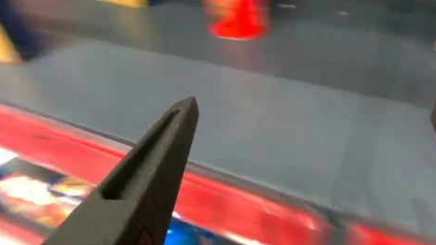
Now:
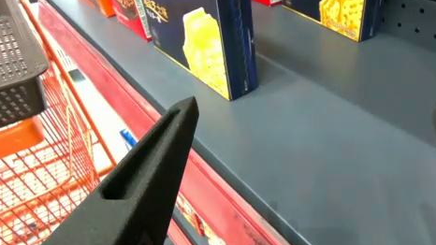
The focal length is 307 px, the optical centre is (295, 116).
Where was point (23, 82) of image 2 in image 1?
out of view
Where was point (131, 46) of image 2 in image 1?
out of view
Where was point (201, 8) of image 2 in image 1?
out of view
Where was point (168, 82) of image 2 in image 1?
out of view
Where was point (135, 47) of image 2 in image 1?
out of view
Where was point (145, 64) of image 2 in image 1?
out of view
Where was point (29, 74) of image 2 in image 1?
out of view
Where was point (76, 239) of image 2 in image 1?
on the gripper
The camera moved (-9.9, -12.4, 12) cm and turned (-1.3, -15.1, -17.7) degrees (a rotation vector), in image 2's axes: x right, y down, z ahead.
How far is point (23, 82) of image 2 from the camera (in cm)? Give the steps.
Same point in image 1: out of view, so can't triangulate
Depth by eye: about 45.1 cm
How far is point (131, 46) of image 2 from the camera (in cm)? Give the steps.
Same point in image 1: out of view, so can't triangulate
Depth by eye: about 37.4 cm
